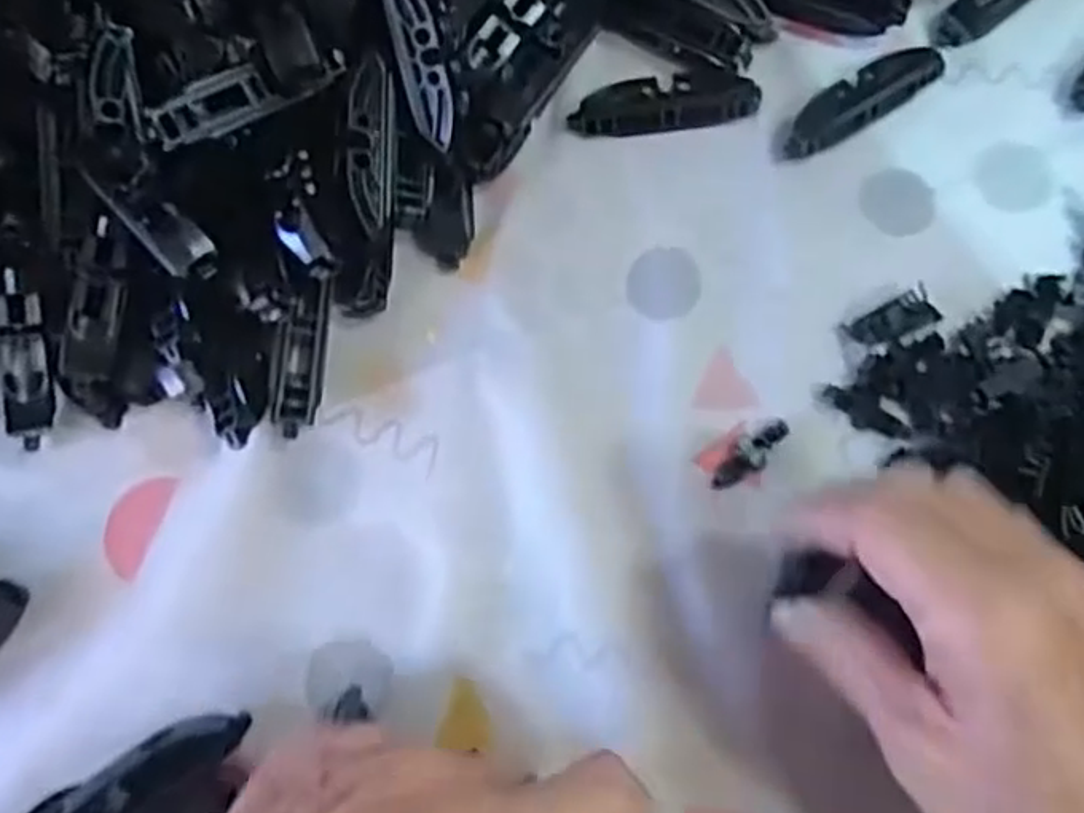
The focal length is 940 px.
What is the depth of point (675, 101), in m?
0.41
